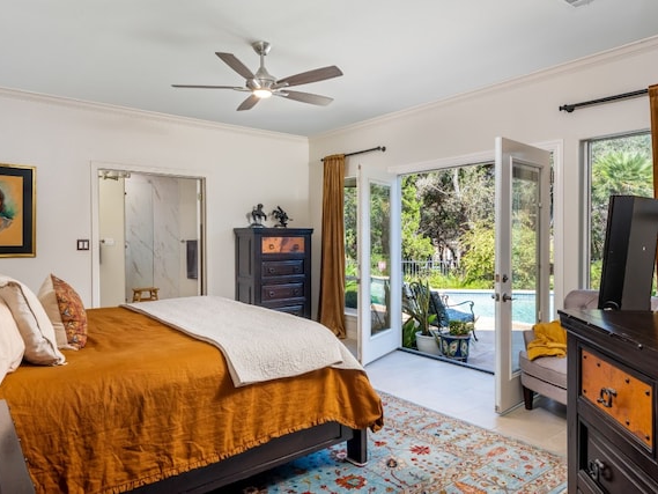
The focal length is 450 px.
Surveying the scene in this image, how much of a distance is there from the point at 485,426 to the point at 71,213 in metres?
4.11

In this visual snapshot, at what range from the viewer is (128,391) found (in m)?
1.77

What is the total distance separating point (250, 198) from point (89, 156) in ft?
6.06

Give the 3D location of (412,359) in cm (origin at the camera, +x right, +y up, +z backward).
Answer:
(87, -117, -473)

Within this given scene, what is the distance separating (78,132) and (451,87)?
359 centimetres

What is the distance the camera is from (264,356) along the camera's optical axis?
2131 millimetres

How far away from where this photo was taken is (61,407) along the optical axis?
1.63 meters

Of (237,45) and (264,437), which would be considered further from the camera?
(237,45)

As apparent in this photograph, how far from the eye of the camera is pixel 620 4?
2605mm

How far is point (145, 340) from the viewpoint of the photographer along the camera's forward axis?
2256 millimetres

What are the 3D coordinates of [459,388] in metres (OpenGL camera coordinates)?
(1.10, -1.19, -3.82)

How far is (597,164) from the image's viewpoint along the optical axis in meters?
3.57

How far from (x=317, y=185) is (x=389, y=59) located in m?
2.76

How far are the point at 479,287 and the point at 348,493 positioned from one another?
7291 millimetres

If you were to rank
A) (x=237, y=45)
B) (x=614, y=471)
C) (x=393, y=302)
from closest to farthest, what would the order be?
1. (x=614, y=471)
2. (x=237, y=45)
3. (x=393, y=302)

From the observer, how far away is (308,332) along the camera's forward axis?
2.37 metres

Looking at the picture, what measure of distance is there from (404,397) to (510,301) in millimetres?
1105

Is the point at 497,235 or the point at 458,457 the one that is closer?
the point at 458,457

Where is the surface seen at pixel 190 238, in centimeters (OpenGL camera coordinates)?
(-201, 12, -656)

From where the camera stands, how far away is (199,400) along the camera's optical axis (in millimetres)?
1940

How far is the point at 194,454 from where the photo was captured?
1918mm

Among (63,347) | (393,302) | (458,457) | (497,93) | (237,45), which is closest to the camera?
(63,347)

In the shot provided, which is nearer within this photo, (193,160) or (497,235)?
(497,235)
